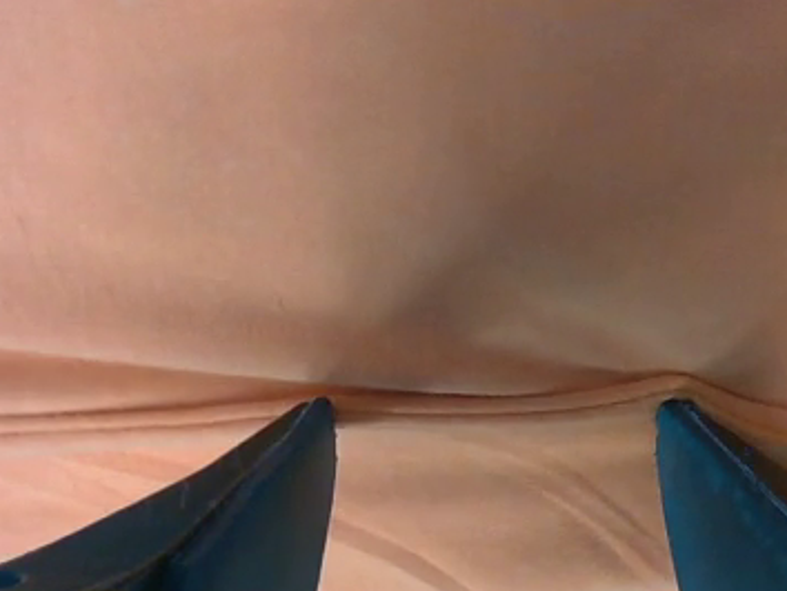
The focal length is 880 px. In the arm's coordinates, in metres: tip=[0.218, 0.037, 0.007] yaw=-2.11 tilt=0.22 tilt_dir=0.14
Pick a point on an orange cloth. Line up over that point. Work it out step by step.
Orange cloth: pixel (474, 105)
Going straight down, the gripper lands at: (500, 403)
Offset right in the picture ≈ -0.003 m
Offset up in the picture ≈ 0.056 m
Picture right, in the arm's axes = (cos(yaw), sin(yaw)) = (cos(-2.11), sin(-2.11)) = (-0.513, -0.858)
Picture up, in the arm's axes = (-sin(yaw), cos(yaw)) = (0.858, -0.513)
Move = offset right × picture right + offset up × picture up = -0.003 × (-0.513, -0.858) + 0.056 × (0.858, -0.513) = (0.050, -0.026) m
Goal = tip + move = (0.218, 0.037) + (0.050, -0.026) = (0.268, 0.011) m
Length of the move = √(0.050² + (-0.026)²) = 0.056 m
Already lined up (within 0.02 m)? 0.056 ≥ 0.02, so no
